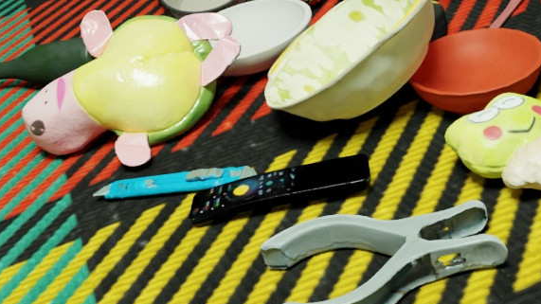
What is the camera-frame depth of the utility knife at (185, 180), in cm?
76.8
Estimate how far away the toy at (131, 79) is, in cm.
88.1
